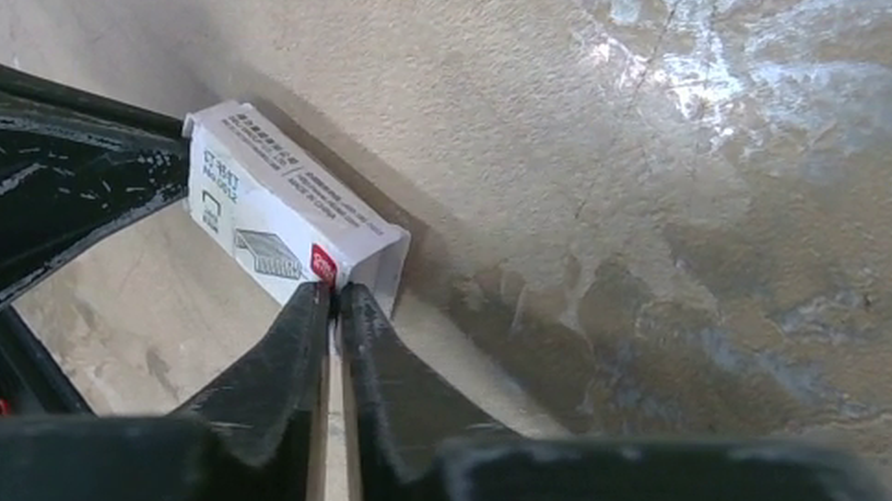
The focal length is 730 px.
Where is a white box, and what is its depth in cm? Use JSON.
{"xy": [277, 210], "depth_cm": 15.1}
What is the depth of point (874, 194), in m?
0.09
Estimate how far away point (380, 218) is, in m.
0.15
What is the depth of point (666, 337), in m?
0.12
